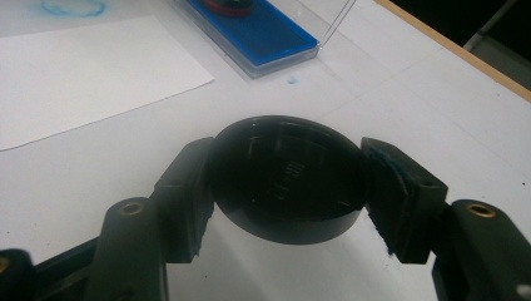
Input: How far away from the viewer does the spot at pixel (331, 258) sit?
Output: I'd estimate 15.7 cm.
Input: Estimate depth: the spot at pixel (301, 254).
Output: That's 15.5 cm.
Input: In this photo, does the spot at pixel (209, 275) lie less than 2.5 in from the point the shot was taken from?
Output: No
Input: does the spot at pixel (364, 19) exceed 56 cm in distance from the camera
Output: No
